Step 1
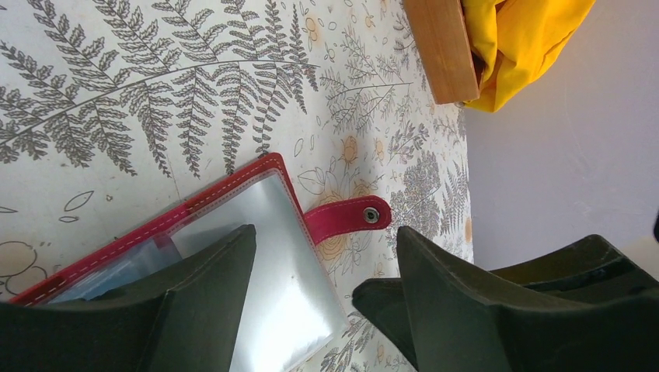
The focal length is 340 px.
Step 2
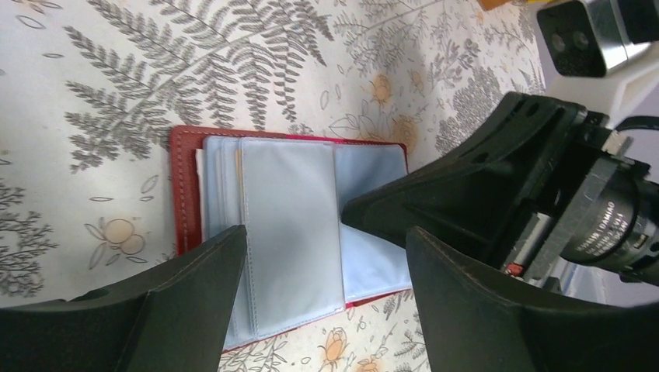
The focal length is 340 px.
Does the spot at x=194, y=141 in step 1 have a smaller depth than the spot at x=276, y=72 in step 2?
Yes
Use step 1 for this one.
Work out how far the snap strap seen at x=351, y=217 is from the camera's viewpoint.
19.4cm
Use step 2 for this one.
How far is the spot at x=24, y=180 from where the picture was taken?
11.5cm
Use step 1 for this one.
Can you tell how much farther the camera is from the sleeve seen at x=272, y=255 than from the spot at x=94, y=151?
5.3cm
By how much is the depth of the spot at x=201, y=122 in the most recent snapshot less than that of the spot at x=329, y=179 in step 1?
6.0cm
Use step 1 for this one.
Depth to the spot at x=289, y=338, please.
16.5cm
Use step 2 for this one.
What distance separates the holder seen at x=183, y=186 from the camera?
14.7cm
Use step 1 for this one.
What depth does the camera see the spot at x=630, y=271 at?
14.1cm
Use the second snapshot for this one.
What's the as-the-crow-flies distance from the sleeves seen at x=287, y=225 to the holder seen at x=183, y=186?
5.3cm
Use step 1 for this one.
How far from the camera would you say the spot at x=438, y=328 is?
9.2cm
